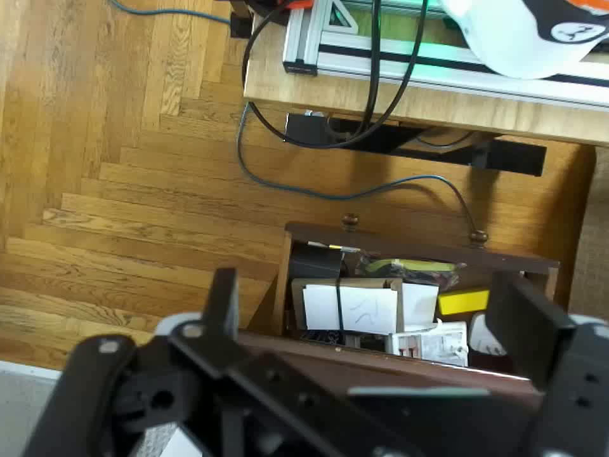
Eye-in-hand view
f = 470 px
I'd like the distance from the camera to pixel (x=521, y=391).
Depth: 60.2cm.

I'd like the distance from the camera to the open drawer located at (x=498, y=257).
Depth: 66.1cm.

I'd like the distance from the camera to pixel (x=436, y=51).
Depth: 51.2cm.

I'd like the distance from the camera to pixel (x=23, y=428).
Depth: 140.7cm.

